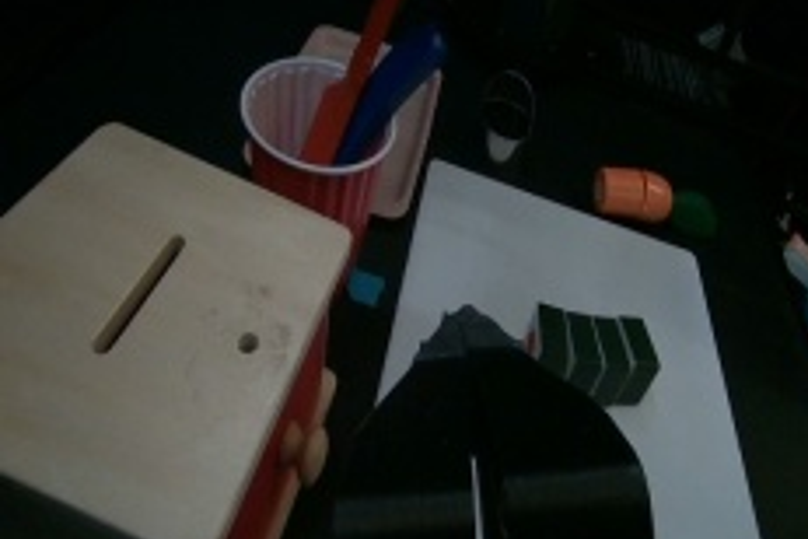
**Question:** What would a ruler say the blue knife is, lengthwise? No need to be exact.
**Answer:** Approx. 10 cm.

**Question:** Compute the depth of the blue knife in camera coordinates. No need to be exact.
**Answer:** Approx. 34 cm.

**Question:** How far is the cup at pixel (278,103) away from the blue knife at pixel (414,57)? No need to be exact.
**Answer:** Approx. 11 cm.

